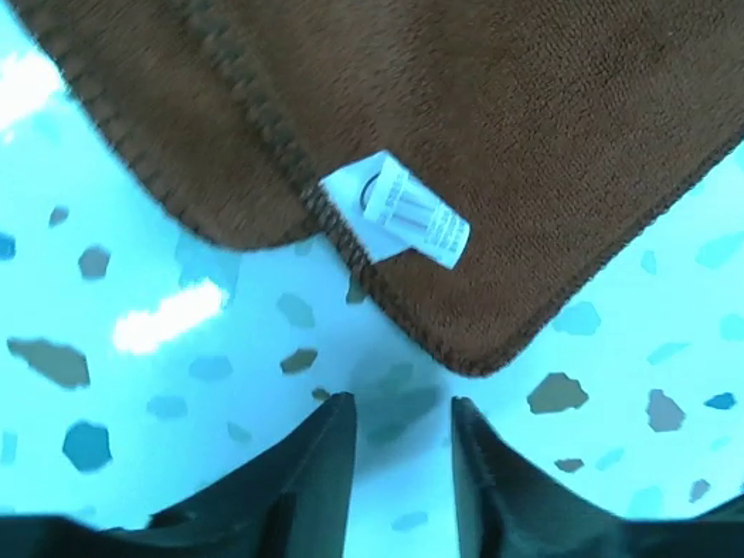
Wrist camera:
Q1. gap between jaw tips and the white label located at x=401, y=204 in cm? Digits only.
A1. 5.5

Q2. Please say if the brown towel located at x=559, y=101 is on the left or right of the tool.
A2. right

Q3. How far past the fingertips, in the pointing direction, is the brown towel in cm? Digits only.
A3. 4.3

